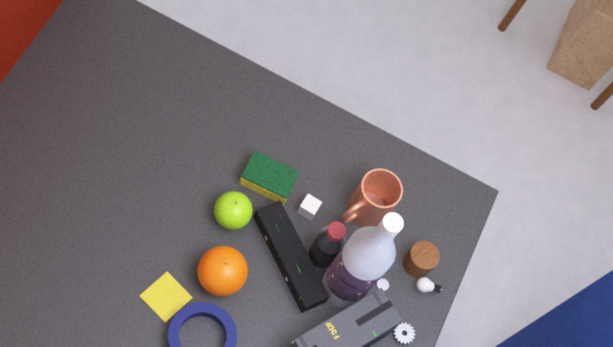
Is the camera more than 0.9 meters away from the box at x=290, y=256? True or false?
true
What's the distance to the gear at x=407, y=332 from the camera position? I need it in m.
1.60 meters
What's the spatial distance between the spot at x=12, y=164 and the block at x=309, y=207? I need it in m.
0.50 meters
